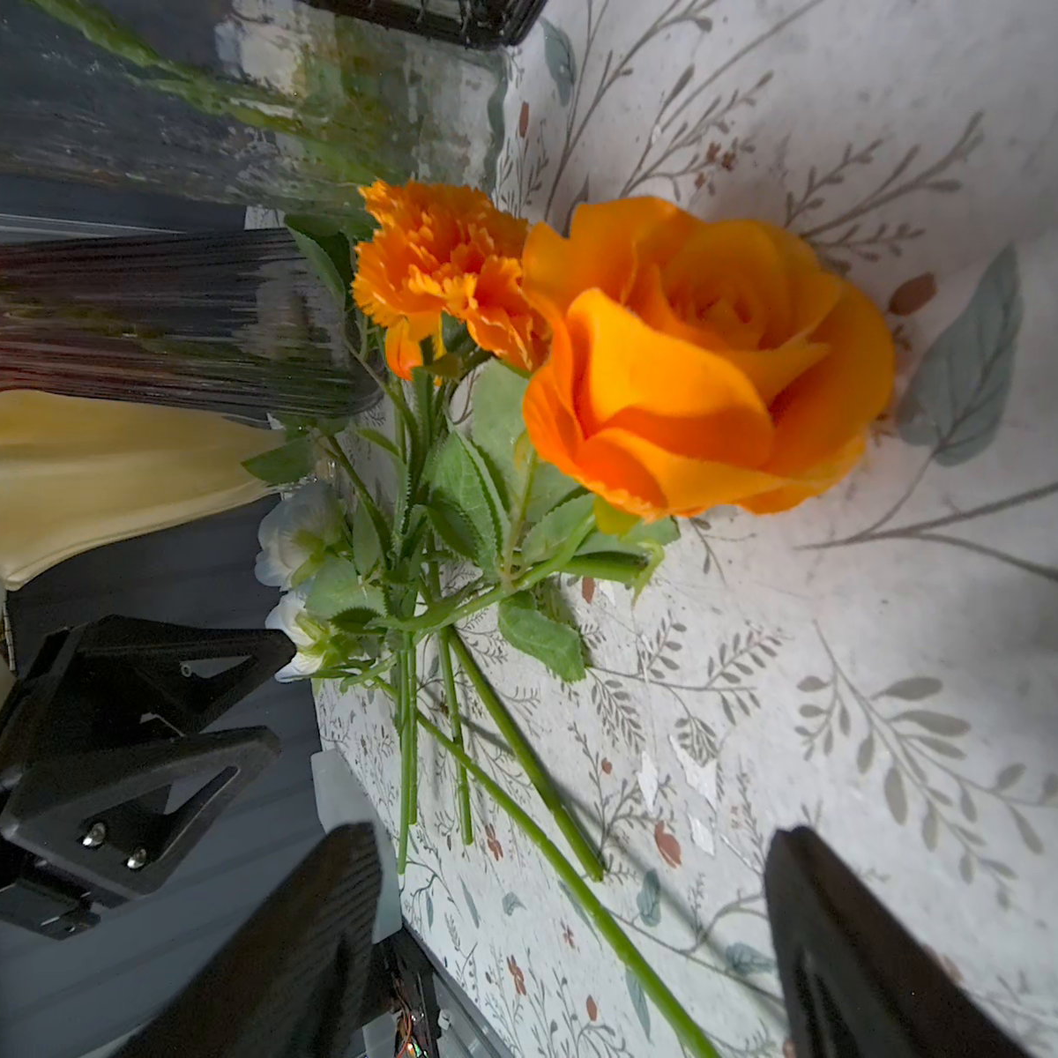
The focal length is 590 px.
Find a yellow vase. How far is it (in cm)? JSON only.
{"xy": [70, 472], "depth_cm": 39.6}
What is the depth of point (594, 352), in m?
0.103
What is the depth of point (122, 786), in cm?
20.7
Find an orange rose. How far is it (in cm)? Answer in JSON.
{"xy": [711, 387], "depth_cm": 9.5}
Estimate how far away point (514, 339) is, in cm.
13.7
